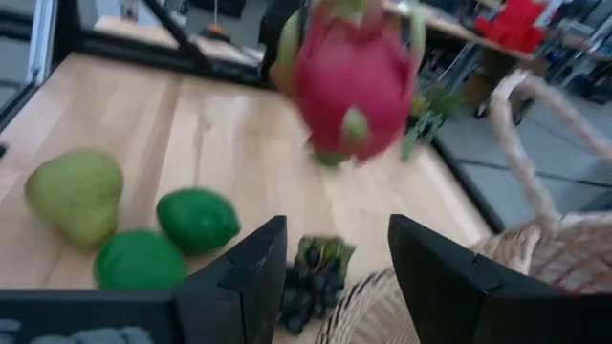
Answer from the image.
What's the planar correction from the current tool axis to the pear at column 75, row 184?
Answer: 22.2 cm left and 5.2 cm down.
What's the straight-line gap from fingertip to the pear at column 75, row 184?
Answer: About 27.9 cm.
